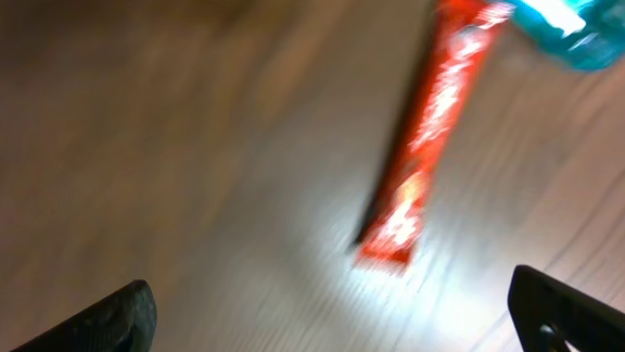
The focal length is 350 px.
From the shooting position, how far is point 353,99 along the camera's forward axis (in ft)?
0.625

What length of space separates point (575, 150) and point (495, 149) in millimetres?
65

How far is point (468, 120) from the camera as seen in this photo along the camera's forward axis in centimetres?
20.9

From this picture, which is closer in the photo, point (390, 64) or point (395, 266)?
point (390, 64)

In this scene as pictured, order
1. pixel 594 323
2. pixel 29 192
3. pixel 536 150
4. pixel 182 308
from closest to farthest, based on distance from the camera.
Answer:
pixel 594 323
pixel 29 192
pixel 182 308
pixel 536 150

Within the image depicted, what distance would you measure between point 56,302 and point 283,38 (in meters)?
0.180

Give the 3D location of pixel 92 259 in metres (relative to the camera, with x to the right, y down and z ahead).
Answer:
(-0.114, 0.043, 0.185)

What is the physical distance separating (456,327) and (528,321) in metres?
0.192

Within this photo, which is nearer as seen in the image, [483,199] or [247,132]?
[247,132]

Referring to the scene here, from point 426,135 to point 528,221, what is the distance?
0.360 ft

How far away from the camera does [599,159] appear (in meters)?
0.239

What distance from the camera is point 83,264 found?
0.606 ft

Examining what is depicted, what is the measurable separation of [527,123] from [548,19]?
6.2cm

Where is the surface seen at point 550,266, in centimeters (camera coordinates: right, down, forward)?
(17.8, 6.8, 25.6)

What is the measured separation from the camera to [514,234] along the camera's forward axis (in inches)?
9.47

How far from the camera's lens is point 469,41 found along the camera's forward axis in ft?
0.622

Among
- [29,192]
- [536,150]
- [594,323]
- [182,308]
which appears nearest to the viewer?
[594,323]

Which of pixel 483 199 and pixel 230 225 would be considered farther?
pixel 483 199

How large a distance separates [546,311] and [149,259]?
18.1cm

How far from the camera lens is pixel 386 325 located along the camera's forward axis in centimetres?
23.8

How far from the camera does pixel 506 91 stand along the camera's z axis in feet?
0.686

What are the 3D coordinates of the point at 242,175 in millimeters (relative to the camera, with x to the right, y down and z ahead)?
(-37, 0, 189)

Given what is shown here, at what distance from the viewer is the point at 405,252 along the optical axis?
223mm
